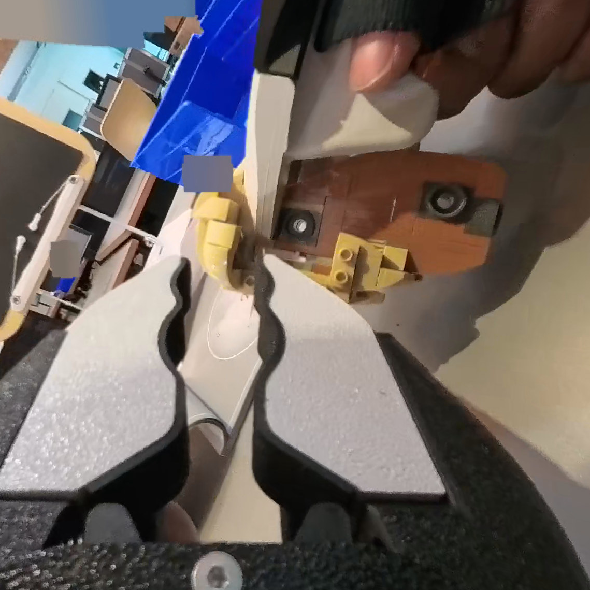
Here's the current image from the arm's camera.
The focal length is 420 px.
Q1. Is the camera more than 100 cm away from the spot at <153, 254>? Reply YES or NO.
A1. NO

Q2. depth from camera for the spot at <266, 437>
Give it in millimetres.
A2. About 70 mm.

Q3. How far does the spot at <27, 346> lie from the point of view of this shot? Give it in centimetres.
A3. I'd say 236.0 cm.

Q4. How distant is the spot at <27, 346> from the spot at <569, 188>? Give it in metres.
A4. About 2.861 m, straight-line.

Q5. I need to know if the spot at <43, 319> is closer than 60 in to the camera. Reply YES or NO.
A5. NO

